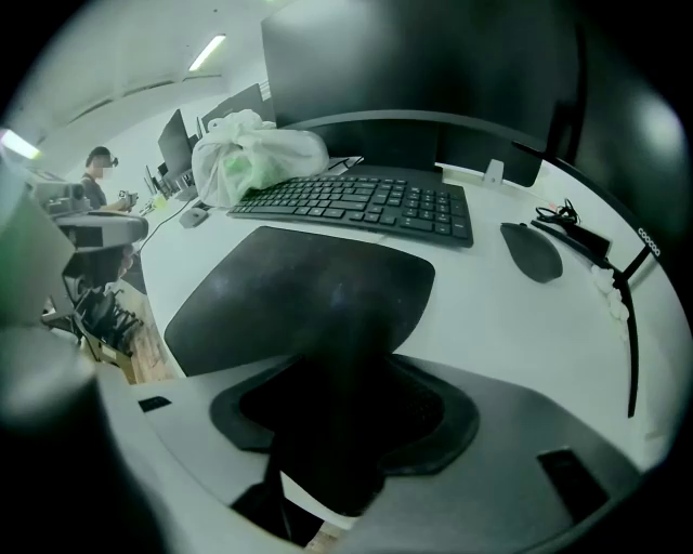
Out of the point at (245,304) and the point at (435,192), closest to the camera is the point at (245,304).
Of the pair the point at (352,193) and the point at (334,374), the one farther out is the point at (352,193).
In this image, the depth of the point at (373,272) is roughly 6 inches.
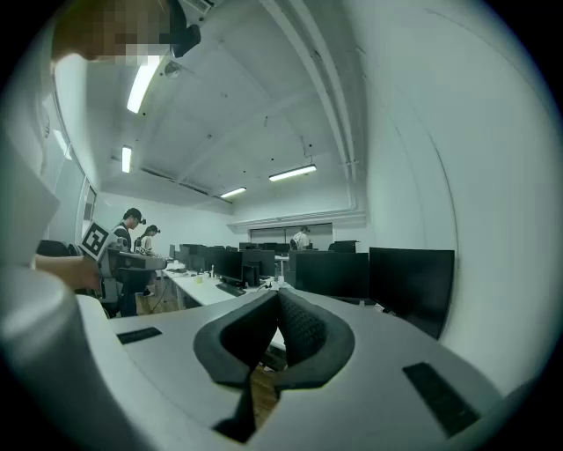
Out of the point at (214,253) and the point at (263,216), closest to the camera is the point at (214,253).
Of the pair the point at (267,144) and the point at (204,183), the one farther out is the point at (204,183).
In this image, the depth of the point at (175,233) is roughly 151 inches.
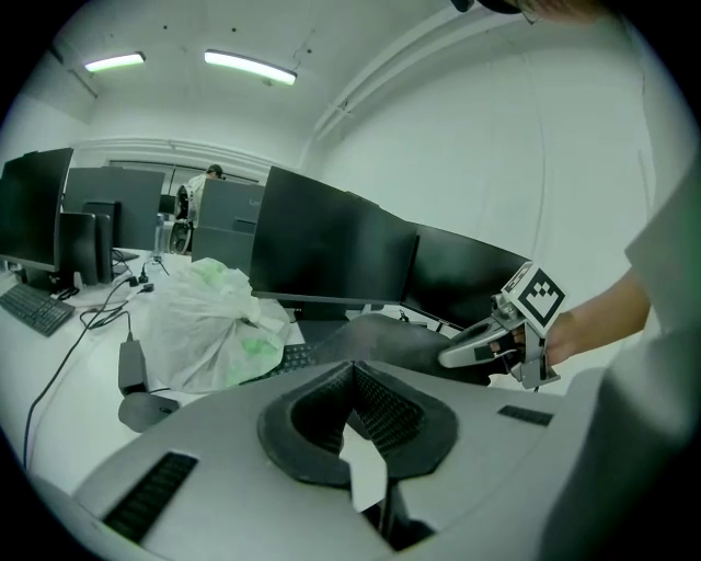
Out of the point at (412,208) and the point at (467,334), closest to the camera is the point at (467,334).
Of the pair the point at (370,172) and the point at (406,210), the one farther out is the point at (370,172).
In this image, the depth of the point at (451,150) is roughly 32 inches.
